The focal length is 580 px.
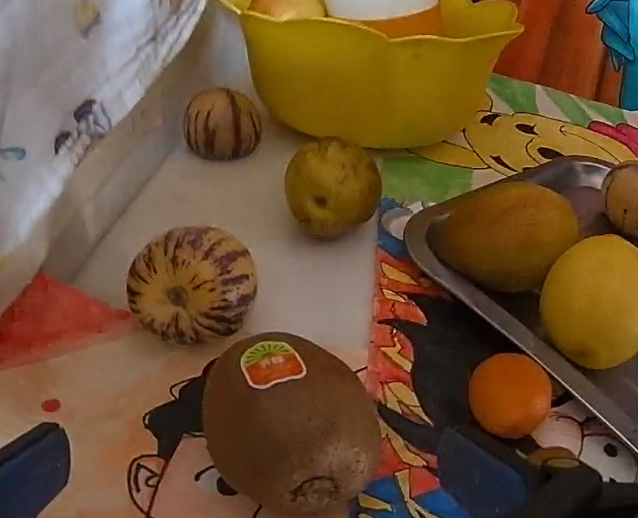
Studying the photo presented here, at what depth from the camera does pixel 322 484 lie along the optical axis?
15.9 centimetres

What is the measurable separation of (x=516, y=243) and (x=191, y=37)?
0.260 m

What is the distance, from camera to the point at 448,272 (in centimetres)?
27.7

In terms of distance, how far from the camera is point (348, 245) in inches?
12.04

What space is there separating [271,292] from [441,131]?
0.613 ft

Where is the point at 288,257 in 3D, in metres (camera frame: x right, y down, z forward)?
(-0.016, -0.001, 0.295)

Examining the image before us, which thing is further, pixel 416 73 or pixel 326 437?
pixel 416 73

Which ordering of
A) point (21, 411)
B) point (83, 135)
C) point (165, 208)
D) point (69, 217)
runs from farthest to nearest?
point (165, 208) → point (69, 217) → point (83, 135) → point (21, 411)

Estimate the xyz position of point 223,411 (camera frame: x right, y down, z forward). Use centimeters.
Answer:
(-2.8, 4.5, 16.6)

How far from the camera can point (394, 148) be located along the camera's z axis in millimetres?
384

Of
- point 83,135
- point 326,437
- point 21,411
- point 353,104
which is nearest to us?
point 326,437

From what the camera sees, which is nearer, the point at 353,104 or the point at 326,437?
the point at 326,437

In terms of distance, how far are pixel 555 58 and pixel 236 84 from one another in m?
0.511

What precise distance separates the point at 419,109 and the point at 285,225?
121mm

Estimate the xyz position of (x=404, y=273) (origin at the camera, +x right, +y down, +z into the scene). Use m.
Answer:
(0.044, 0.007, 0.291)

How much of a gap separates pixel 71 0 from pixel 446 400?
0.222 meters

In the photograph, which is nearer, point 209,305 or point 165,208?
point 209,305

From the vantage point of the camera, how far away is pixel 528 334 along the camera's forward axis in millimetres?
242

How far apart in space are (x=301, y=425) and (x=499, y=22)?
0.353m

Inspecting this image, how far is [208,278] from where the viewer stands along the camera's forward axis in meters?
0.215

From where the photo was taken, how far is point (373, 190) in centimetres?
29.3

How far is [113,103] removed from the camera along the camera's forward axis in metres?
0.233

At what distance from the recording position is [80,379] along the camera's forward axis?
21.4cm
